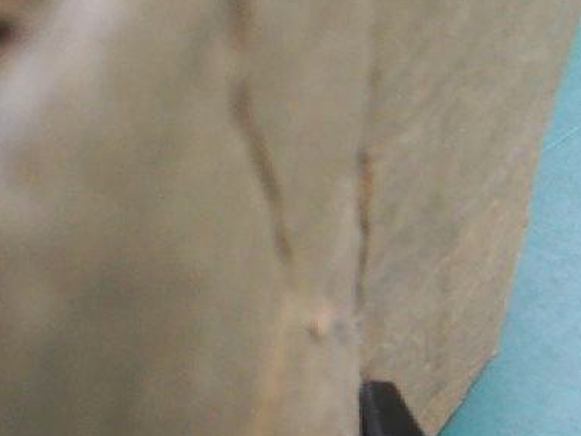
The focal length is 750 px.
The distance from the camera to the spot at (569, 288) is 19.1cm.
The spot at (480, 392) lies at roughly 19.1cm from the camera.
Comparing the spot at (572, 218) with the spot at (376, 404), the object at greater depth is the spot at (572, 218).
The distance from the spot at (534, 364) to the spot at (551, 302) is 1.7cm.
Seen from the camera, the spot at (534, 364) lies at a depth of 18.7cm.
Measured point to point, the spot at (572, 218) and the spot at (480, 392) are 5.2cm apart.
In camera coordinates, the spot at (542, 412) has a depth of 18.3cm.
